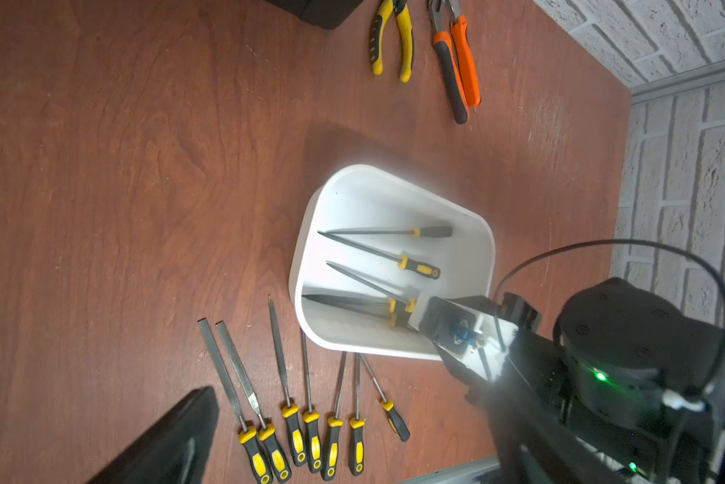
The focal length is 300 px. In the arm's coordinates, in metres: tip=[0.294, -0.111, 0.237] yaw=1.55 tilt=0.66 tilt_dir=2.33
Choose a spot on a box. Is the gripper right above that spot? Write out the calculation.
Box: pixel (377, 199)
Where the gripper would land: (244, 277)
Error right in the image ≈ 0.150 m
Error up in the image ≈ 0.076 m
Image right, in the arm's axes = (cos(yaw), sin(yaw)) = (cos(1.55), sin(1.55)) = (0.021, 1.000)
Image up, in the arm's axes = (-sin(yaw), cos(yaw)) = (-1.000, 0.021)
Move = error right × image right + error up × image up = 0.150 × (0.021, 1.000) + 0.076 × (-1.000, 0.021) = (-0.073, 0.152) m
New position = tip + move = (0.294, -0.111) + (-0.073, 0.152) = (0.221, 0.041) m
Length of the move = √((-0.073)² + 0.152²) = 0.169 m
Lined up (within 0.02 m)? 0.169 ≥ 0.02, so no
